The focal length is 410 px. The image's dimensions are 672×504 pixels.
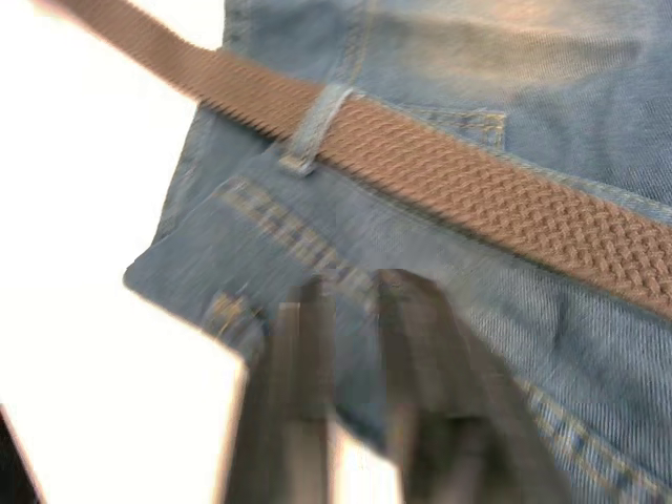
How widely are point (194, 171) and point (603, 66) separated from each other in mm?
174

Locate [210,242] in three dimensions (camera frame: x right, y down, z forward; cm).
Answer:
(-4.4, -0.2, 14.7)

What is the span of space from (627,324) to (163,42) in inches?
8.59

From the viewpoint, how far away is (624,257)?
125 mm

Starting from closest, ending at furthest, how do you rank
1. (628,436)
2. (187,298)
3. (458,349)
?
(458,349) → (628,436) → (187,298)

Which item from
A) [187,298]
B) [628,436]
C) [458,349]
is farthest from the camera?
[187,298]

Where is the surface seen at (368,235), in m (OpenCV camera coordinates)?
(0.012, -0.004, 0.141)

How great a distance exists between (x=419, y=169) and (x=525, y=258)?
0.047m

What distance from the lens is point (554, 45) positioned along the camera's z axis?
0.175 m

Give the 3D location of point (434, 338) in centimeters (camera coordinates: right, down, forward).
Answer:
(1.6, 1.5, 6.7)

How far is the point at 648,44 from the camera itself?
0.190 m

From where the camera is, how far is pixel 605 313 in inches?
4.85

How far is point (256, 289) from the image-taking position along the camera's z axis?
0.138m

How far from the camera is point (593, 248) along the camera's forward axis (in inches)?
5.02

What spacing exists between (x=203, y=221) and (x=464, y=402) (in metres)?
0.118

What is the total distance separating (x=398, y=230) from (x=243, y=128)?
0.078 meters

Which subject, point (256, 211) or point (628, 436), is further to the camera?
point (256, 211)

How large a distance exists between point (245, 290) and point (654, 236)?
0.429 ft

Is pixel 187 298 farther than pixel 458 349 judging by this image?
Yes

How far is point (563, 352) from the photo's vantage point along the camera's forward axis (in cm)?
12.1

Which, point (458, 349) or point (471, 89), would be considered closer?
point (458, 349)

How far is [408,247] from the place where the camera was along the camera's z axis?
139mm

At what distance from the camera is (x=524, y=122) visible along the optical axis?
15.4 cm
